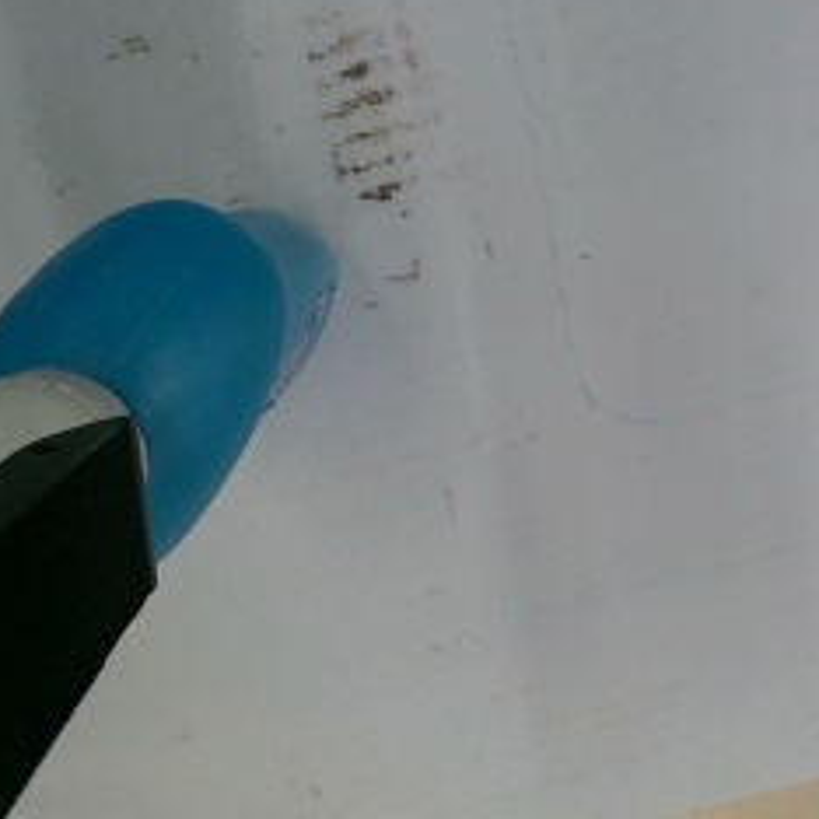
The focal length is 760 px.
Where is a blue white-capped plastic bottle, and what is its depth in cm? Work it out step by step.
Pixel: (162, 327)
Edge pixels: (12, 304), (236, 455)
Size in the image = sqrt((236 - 12)^2 + (455 - 304)^2) = 270 px
True size ≈ 4.8 cm
Distance from the camera = focal length * true size / size in the image = 760 * 4.8 / 270 = 13.5 cm
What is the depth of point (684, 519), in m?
0.332
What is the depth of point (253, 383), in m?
0.151
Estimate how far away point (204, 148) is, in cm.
28.7
